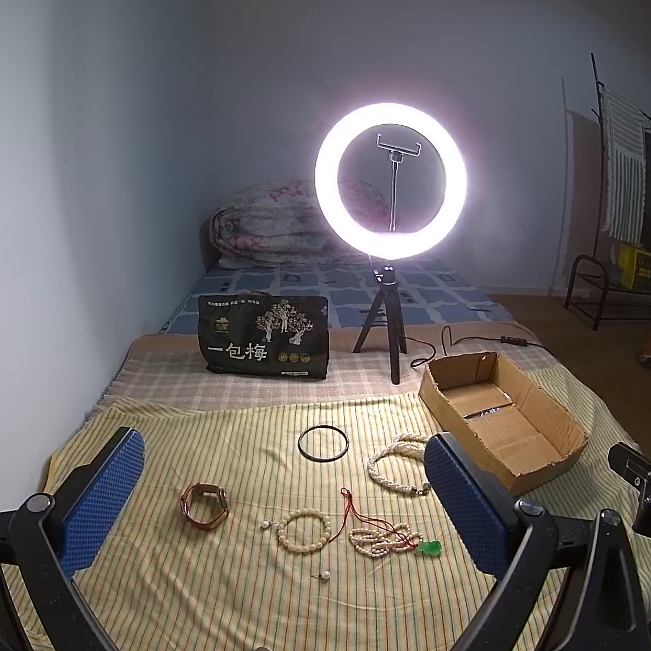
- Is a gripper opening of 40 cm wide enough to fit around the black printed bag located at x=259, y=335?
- yes
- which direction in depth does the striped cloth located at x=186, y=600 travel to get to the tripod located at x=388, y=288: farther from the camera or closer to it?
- farther
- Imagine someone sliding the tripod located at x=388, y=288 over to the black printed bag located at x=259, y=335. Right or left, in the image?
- left
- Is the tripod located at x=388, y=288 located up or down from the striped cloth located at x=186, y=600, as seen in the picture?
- up
